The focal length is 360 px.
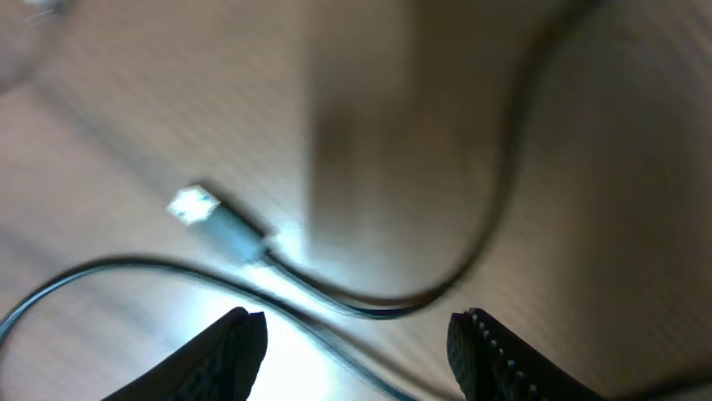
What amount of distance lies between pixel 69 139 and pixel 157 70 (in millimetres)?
48

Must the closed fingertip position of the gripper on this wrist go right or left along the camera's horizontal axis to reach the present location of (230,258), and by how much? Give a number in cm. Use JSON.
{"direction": "left", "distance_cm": 5.6}

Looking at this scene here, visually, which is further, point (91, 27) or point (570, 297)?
point (570, 297)

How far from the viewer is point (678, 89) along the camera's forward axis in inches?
6.17

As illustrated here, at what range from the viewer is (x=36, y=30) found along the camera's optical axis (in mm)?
145

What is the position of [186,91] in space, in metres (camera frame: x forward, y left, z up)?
(0.150, 0.072, 0.045)

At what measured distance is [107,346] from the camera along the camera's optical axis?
163 mm

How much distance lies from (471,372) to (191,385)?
6.7cm

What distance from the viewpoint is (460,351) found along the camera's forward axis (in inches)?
4.00

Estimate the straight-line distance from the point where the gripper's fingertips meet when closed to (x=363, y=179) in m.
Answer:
0.075

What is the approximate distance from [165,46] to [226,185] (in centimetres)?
6.2

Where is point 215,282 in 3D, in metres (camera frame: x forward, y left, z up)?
(0.161, 0.064, -0.036)

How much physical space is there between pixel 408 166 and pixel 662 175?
115 millimetres

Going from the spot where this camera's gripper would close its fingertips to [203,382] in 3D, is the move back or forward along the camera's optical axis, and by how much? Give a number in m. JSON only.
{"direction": "back", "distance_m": 0.023}

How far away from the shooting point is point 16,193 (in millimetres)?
153

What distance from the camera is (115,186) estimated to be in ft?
0.505

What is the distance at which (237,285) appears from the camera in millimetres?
161

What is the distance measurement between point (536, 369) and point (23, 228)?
200 mm

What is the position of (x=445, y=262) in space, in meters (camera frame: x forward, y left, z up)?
(0.163, -0.039, -0.028)

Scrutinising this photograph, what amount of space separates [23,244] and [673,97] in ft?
0.956

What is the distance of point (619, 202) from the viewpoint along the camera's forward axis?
162mm

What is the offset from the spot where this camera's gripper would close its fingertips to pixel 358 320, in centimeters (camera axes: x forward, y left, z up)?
(7.0, -0.1, -2.1)

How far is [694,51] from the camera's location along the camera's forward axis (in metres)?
0.155
